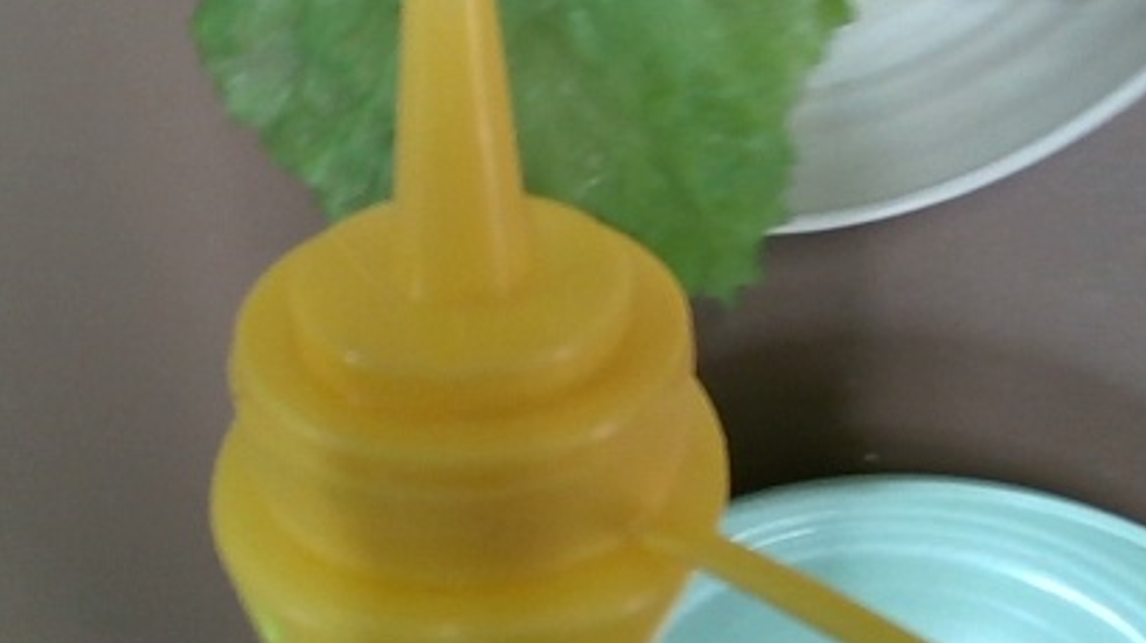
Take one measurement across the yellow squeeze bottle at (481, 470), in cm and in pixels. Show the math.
Real span ≈ 4.0 cm
Edges: (232, 360), (642, 542)
Span in pixels = √((642 - 232)² + (542 - 360)²) = 449 px
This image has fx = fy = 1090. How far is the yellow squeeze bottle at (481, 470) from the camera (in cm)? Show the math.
Distance = focal length · real span / span in pixels = 1090 · 4.0 / 449 = 9.7 cm
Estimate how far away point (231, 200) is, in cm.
24.9
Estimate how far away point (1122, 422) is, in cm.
21.8
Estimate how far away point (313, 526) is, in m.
0.093
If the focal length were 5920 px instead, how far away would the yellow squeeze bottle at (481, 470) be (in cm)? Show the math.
Distance = focal length · real span / span in pixels = 5920 · 4.0 / 449 = 52.7 cm
